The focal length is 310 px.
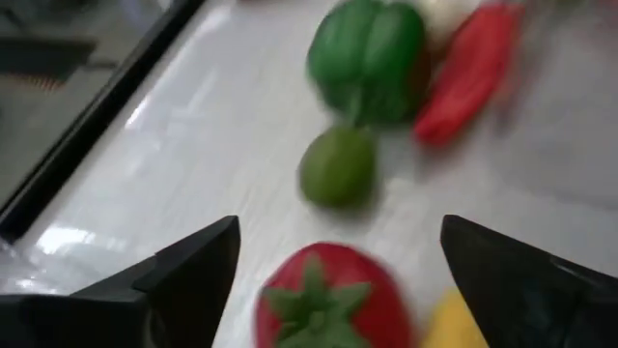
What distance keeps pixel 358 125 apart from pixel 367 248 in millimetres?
73

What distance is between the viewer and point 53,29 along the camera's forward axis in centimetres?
261.4

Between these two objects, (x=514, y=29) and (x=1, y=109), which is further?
(x=1, y=109)

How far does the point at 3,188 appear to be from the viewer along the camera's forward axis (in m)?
1.72

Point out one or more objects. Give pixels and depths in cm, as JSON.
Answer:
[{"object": "red tomato", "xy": [323, 302], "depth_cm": 11.7}]

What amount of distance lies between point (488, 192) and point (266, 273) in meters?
0.14

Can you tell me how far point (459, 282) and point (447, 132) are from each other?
103 millimetres

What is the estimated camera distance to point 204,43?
336mm

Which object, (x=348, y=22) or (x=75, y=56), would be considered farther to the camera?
(x=75, y=56)

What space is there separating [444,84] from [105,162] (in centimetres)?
28.9

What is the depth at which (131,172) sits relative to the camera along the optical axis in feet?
0.88

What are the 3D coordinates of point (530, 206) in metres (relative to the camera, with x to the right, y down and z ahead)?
(0.119, 0.016, 0.169)

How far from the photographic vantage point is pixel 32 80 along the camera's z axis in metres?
2.27

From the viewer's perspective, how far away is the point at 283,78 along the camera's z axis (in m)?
0.27

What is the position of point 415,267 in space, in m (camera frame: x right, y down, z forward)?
(0.056, 0.049, 0.170)

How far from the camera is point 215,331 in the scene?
3.48 inches

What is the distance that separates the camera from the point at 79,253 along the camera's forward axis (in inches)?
9.42

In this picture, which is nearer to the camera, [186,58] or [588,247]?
[588,247]
